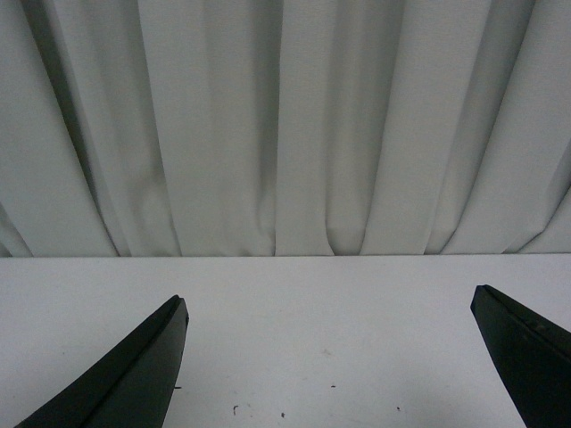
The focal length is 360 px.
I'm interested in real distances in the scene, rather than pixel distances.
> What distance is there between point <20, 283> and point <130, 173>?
24.0 centimeters
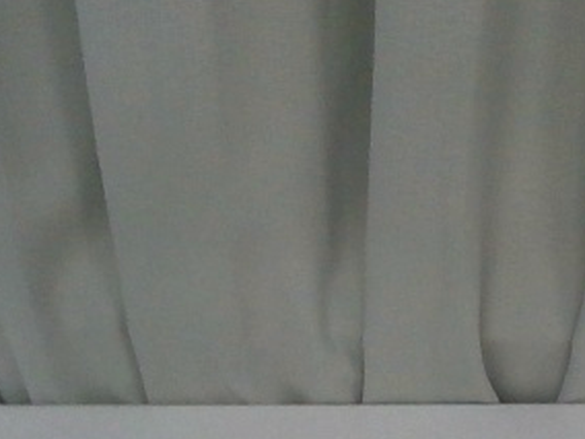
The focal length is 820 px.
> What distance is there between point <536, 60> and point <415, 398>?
23.9 centimeters
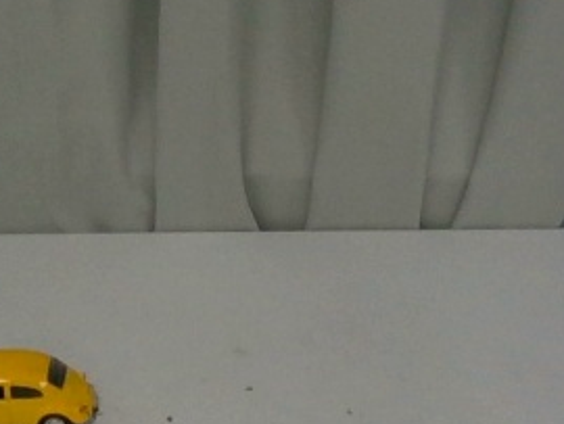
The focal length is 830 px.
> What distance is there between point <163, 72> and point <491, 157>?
26.2 centimeters
